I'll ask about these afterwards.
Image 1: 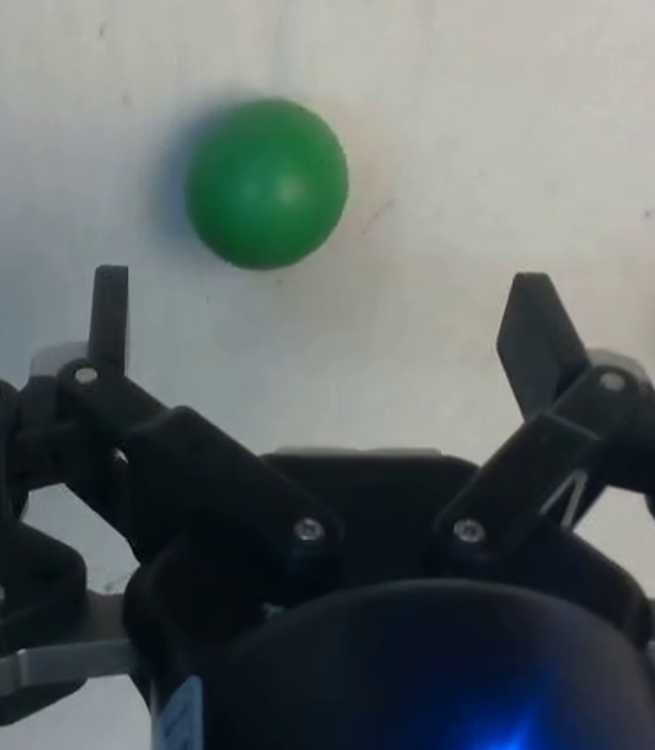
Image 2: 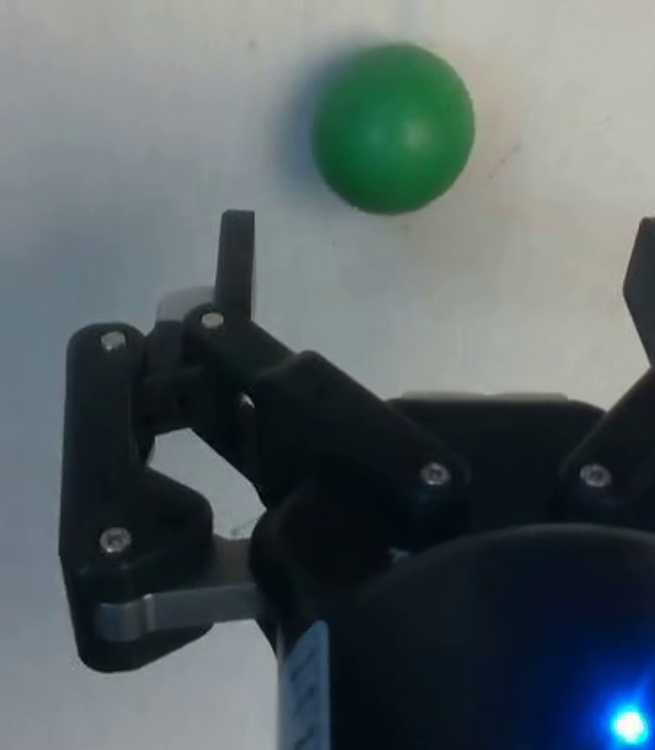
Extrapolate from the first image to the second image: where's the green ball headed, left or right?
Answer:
right
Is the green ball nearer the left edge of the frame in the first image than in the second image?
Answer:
yes
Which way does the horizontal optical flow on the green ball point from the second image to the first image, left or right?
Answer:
left
